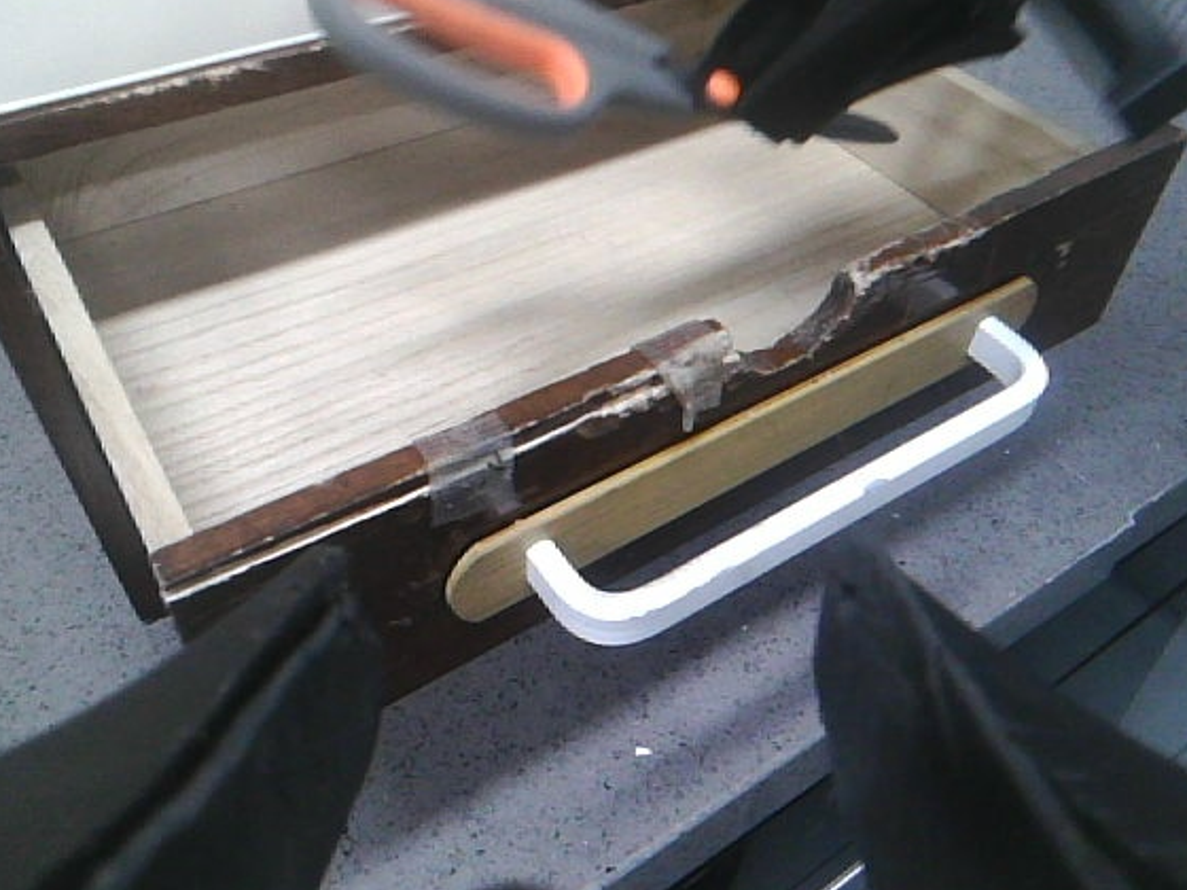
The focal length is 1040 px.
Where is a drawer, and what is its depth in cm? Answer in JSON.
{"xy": [344, 316], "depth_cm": 36.0}
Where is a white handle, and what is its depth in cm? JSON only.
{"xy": [598, 615], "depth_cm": 23.6}
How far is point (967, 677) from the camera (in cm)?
8.8
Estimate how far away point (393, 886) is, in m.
0.336
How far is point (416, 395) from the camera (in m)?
0.333
